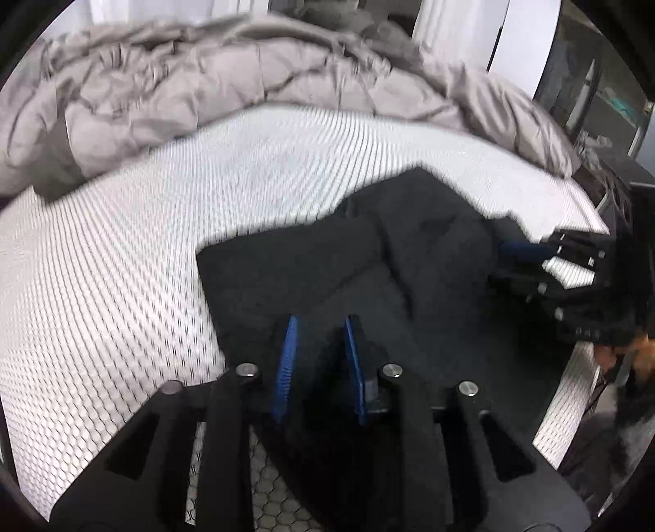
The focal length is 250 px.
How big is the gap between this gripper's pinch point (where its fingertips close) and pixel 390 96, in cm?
64.2

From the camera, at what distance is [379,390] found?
7.6 cm

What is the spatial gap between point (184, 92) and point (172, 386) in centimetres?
54.9

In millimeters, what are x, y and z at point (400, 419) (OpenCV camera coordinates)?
(22, 44, 58)

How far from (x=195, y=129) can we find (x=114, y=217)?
9.96 inches

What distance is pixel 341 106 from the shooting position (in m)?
0.526

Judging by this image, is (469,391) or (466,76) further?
(466,76)

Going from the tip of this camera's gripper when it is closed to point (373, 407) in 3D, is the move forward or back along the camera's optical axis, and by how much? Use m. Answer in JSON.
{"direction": "back", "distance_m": 0.061}

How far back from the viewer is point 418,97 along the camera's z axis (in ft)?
1.760

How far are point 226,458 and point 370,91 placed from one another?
697 mm

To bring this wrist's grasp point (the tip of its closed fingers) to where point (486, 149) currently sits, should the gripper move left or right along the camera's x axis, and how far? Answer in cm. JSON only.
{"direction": "right", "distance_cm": 46.0}

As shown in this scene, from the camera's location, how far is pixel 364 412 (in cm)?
7.0

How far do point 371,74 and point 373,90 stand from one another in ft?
0.196

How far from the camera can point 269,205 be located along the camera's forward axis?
271 mm

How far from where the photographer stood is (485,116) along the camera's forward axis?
1.688 feet

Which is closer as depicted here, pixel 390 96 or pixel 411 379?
pixel 411 379

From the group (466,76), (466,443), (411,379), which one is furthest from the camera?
(466,76)

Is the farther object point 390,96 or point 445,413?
point 390,96

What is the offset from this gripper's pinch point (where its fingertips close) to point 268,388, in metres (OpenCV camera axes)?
(-0.018, 0.008, -0.054)

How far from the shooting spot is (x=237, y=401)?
66mm

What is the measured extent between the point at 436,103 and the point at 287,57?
16.20 inches

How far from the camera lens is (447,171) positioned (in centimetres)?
41.1

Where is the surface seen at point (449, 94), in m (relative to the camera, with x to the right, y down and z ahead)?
(0.358, -0.473, 0.527)

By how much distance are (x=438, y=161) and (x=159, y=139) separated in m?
0.538

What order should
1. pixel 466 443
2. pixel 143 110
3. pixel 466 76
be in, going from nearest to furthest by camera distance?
pixel 466 443
pixel 143 110
pixel 466 76

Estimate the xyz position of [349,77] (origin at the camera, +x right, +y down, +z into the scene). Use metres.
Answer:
(0.067, -0.468, 0.511)

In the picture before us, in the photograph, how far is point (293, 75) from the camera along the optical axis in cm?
47.0
